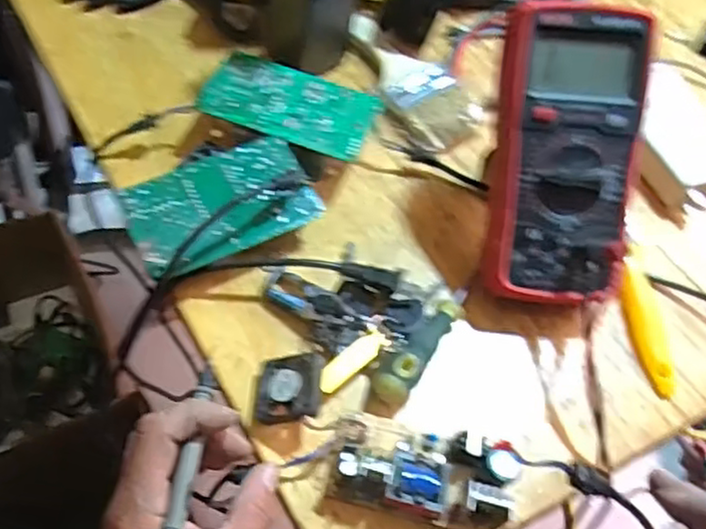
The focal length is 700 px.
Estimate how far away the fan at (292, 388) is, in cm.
42.1
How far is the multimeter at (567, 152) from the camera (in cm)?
44.2
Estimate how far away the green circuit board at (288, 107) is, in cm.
52.1
